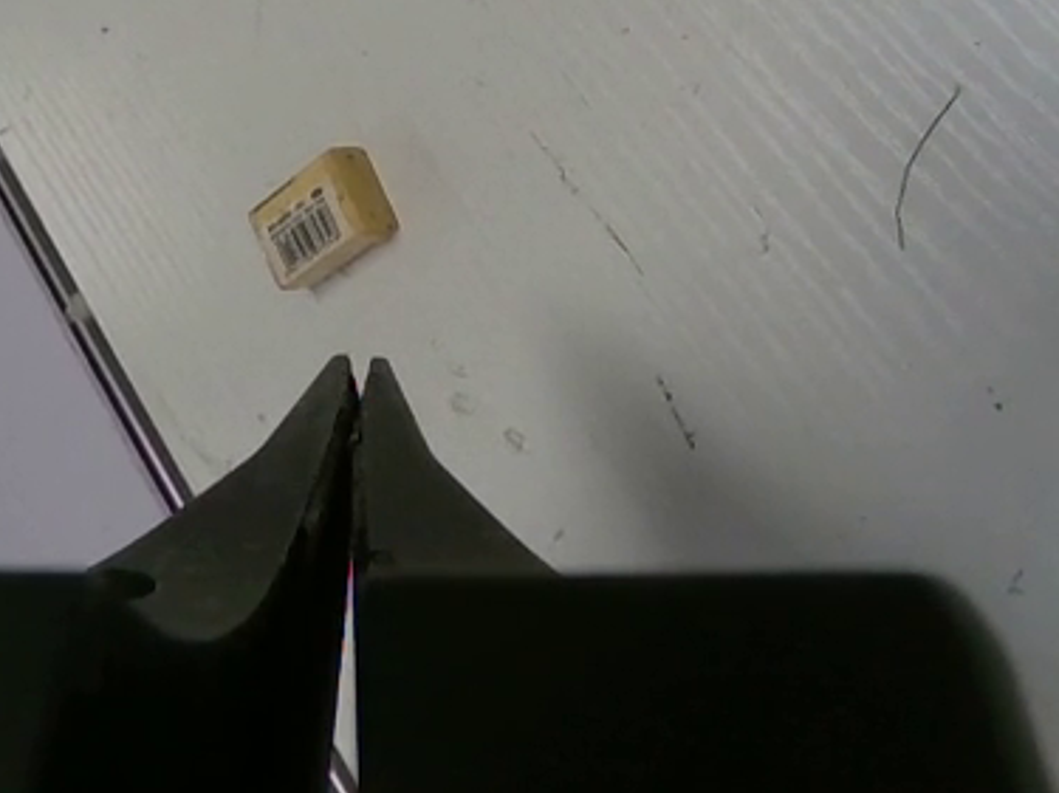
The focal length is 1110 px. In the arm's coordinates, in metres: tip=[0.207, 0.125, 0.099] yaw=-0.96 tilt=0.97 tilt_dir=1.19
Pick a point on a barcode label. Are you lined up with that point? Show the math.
Barcode label: at (306, 229)
Spot straight below the gripper: (658, 305)
Gap right in the picture ≈ -0.084 m
Gap up in the picture ≈ 0.010 m
Picture right, in the arm's axes = (cos(yaw), sin(yaw)) = (cos(-0.96), sin(-0.96)) = (0.574, -0.819)
Picture up, in the arm's axes = (-sin(yaw), cos(yaw)) = (0.819, 0.574)
Move = gap right × picture right + gap up × picture up = -0.084 × (0.574, -0.819) + 0.010 × (0.819, 0.574) = (-0.040, 0.075) m
Target = tip + move = (0.207, 0.125) + (-0.040, 0.075) = (0.167, 0.200) m
Length of the move = √((-0.040)² + 0.075²) = 0.085 m
Lined up (within 0.02 m)? 0.085 ≥ 0.02, so no
